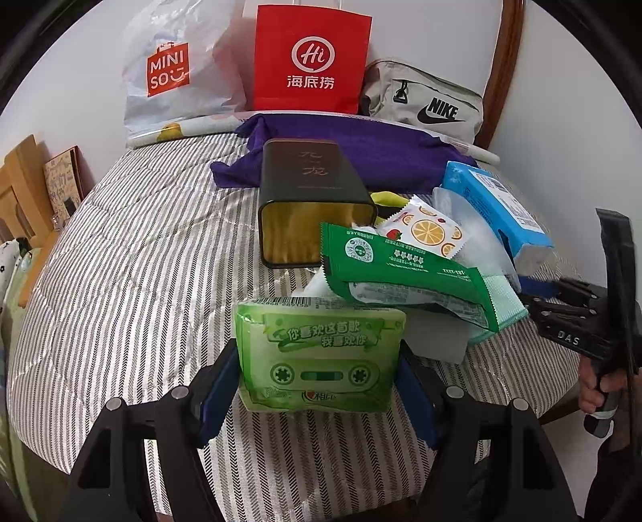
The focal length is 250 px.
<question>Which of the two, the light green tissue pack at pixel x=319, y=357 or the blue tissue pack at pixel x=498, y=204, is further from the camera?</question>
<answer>The more distant is the blue tissue pack.</answer>
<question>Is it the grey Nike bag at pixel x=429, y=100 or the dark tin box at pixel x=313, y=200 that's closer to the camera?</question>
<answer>The dark tin box is nearer the lens.</answer>
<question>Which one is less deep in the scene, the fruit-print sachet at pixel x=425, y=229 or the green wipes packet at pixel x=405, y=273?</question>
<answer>That would be the green wipes packet.</answer>
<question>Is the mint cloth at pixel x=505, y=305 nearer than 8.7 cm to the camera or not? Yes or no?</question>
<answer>no</answer>
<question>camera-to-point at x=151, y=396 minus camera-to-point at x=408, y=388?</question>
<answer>3.2 cm more distance.</answer>
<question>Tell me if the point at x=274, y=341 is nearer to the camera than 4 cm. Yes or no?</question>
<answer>no</answer>
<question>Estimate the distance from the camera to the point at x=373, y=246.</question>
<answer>I'd estimate 12.2 cm.</answer>
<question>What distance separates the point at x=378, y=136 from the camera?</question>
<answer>39.7 cm.</answer>
